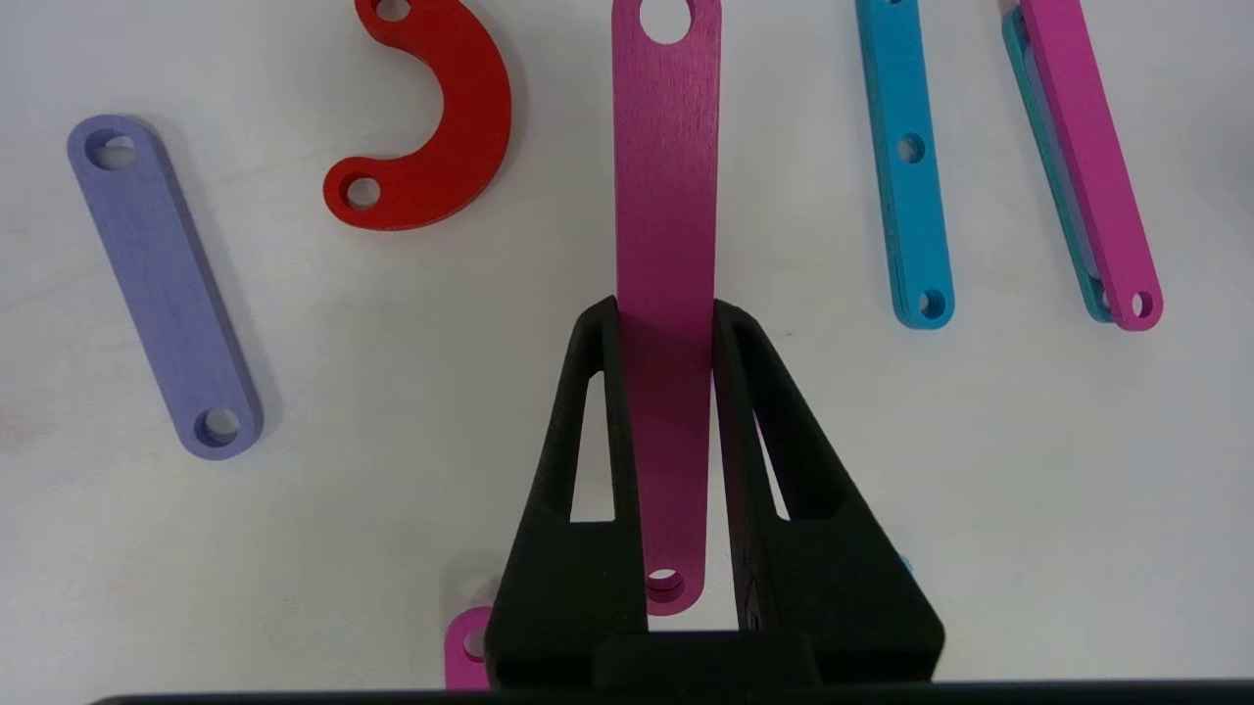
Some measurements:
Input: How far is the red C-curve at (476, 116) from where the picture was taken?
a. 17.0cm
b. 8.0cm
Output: a
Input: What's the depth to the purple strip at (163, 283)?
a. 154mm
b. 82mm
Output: a
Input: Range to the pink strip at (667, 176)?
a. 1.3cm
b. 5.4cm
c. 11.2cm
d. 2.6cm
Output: c
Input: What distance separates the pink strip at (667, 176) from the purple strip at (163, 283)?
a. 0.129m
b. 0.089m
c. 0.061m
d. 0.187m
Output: a
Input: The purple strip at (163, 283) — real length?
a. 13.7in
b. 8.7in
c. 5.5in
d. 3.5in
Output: d
